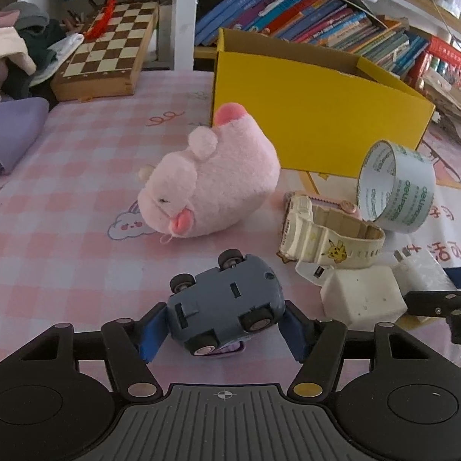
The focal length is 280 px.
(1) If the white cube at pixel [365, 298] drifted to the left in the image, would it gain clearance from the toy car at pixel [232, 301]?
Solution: no
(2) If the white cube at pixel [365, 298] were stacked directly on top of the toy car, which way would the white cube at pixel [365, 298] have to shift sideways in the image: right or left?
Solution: left
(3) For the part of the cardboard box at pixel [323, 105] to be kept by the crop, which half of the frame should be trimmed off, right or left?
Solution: left
